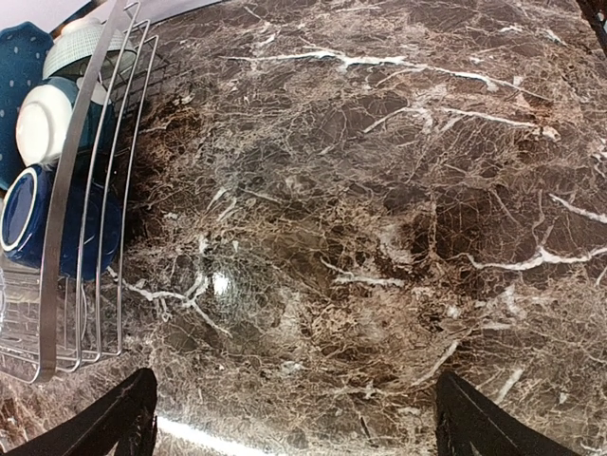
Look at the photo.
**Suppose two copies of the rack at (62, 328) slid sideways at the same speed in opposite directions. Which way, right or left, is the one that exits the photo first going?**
left

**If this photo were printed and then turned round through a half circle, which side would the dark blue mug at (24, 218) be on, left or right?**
right

